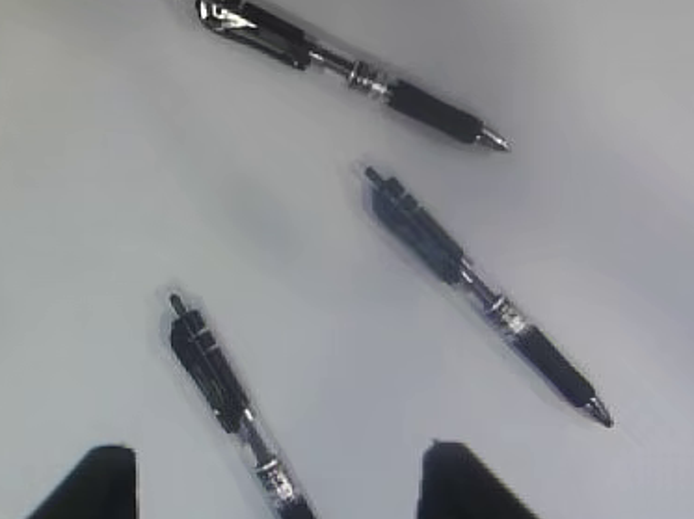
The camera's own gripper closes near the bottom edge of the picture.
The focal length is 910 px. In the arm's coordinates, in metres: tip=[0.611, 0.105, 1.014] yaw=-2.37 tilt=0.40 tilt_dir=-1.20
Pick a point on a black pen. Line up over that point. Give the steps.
Black pen: at (397, 207)
Where the gripper would land: (171, 348)
Gap right in the picture ≈ 0.090 m
Gap up in the picture ≈ 0.056 m
Picture right, in the arm's axes = (cos(yaw), sin(yaw)) = (cos(-2.37), sin(-2.37)) = (-0.717, -0.697)
Picture up, in the arm's axes = (-sin(yaw), cos(yaw)) = (0.697, -0.717)
Move = gap right * picture right + gap up * picture up = 0.090 * (-0.717, -0.697) + 0.056 * (0.697, -0.717) = (-0.025, -0.103) m
Goal = tip + move = (0.611, 0.105) + (-0.025, -0.103) = (0.586, 0.002) m
Length of the move = sqrt((-0.025)^2 + (-0.103)^2) = 0.106 m
Lined up already (within 0.02 m)? 0.106 >= 0.02, so no
